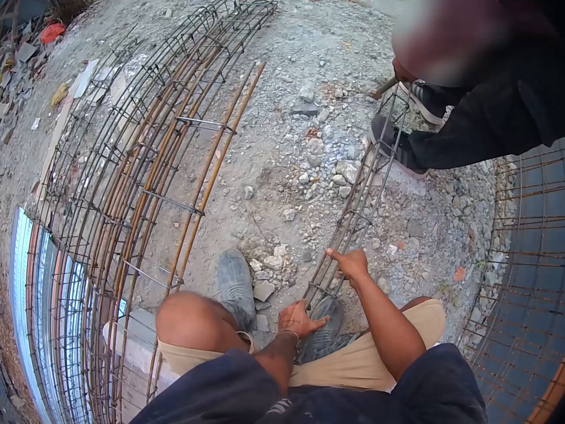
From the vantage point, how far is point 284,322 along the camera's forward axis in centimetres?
50.8

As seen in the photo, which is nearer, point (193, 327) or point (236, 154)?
point (193, 327)

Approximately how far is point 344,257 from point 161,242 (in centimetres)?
57.7

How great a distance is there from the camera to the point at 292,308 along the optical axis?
51.6 centimetres

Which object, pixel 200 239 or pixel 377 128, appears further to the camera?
pixel 200 239

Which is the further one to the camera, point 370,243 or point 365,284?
point 370,243

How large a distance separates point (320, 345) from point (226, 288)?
0.315 m

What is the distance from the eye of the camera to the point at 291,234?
68.8cm

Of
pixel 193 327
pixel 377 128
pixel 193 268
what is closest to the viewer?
pixel 193 327

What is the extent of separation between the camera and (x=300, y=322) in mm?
492

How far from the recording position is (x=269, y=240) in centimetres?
68.4

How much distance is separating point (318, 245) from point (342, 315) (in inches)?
9.34

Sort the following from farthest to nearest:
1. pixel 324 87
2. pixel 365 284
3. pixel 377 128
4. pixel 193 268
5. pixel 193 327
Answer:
pixel 324 87
pixel 193 268
pixel 377 128
pixel 365 284
pixel 193 327

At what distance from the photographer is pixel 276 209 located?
2.284 feet

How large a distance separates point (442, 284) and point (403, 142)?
1.634 ft

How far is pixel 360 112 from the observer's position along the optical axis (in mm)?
724

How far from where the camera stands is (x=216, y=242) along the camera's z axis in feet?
2.261

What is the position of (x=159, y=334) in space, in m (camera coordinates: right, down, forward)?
(-0.158, 0.161, 0.232)

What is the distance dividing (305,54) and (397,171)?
592 millimetres

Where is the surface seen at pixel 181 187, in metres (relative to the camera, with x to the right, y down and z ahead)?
(-0.339, -0.086, 0.712)

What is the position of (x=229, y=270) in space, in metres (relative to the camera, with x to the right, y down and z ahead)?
(-0.148, 0.164, 0.611)

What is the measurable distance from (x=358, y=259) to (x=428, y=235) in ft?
1.268

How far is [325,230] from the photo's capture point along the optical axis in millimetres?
687
